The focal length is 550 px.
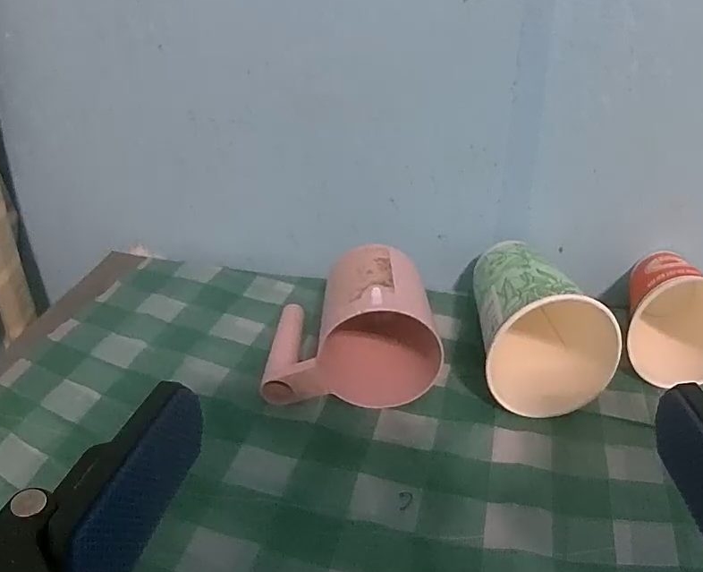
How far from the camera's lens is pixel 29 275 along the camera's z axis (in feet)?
1.835

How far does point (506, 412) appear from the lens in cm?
33.5

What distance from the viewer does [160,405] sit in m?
0.100

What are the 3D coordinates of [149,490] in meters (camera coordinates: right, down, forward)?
(-0.037, 0.037, 0.089)

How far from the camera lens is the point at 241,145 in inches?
17.26

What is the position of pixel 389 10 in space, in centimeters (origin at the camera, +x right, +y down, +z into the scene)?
(2.4, -19.9, 36.5)

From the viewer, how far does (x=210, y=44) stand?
1.315ft

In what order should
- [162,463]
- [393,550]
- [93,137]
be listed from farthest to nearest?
1. [93,137]
2. [393,550]
3. [162,463]

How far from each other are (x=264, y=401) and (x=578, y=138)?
29.7 cm

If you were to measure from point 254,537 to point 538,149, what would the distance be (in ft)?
1.090

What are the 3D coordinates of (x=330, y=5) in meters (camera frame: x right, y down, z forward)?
(-0.020, -0.205, 0.371)

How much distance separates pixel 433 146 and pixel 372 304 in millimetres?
162

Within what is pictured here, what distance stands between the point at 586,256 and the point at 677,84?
16.2 cm

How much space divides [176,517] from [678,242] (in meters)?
0.428

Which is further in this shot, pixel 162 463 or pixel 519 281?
pixel 519 281

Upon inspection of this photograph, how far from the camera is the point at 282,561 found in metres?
0.241

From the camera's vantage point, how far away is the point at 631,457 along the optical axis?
294 millimetres

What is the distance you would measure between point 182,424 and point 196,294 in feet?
1.148

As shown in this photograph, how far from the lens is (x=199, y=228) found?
48.4 cm

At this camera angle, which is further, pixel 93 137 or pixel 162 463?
pixel 93 137

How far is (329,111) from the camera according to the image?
1.349 ft

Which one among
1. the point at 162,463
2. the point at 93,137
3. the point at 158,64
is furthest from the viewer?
the point at 93,137
